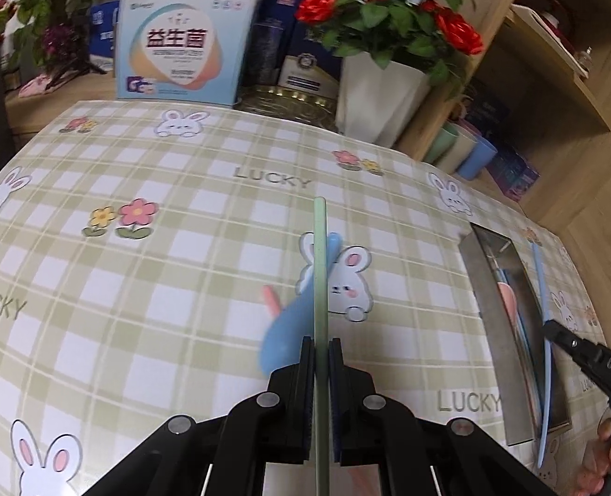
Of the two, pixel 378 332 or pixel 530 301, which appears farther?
pixel 530 301

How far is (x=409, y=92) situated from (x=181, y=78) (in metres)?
0.420

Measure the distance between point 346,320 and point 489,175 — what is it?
0.734 metres

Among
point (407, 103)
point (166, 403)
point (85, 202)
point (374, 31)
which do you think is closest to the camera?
point (166, 403)

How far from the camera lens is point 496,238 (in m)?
0.344

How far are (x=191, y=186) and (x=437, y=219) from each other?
0.333 metres

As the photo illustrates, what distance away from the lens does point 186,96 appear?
484mm

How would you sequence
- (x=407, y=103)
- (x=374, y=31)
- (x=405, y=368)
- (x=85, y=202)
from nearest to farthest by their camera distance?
(x=405, y=368) < (x=85, y=202) < (x=374, y=31) < (x=407, y=103)

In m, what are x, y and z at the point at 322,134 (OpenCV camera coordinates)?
(0.027, -0.191, 0.456)

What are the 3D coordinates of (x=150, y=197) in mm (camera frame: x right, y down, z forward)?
(-164, -56, 271)

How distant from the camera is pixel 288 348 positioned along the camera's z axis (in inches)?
7.51

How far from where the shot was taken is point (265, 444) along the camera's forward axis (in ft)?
0.205

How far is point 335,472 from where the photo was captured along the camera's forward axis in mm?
153

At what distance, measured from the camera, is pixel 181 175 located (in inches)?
11.93

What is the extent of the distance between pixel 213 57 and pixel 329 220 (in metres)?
0.400

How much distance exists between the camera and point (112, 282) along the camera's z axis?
0.200 metres

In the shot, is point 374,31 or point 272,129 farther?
point 272,129

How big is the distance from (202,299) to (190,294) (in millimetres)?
11

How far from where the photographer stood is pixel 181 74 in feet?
1.467

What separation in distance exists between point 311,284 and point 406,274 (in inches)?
4.44

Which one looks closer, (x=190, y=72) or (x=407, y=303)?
(x=407, y=303)

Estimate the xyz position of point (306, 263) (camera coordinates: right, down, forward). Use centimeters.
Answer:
(0.1, 1.5, 26.9)

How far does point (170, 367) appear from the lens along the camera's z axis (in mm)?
175
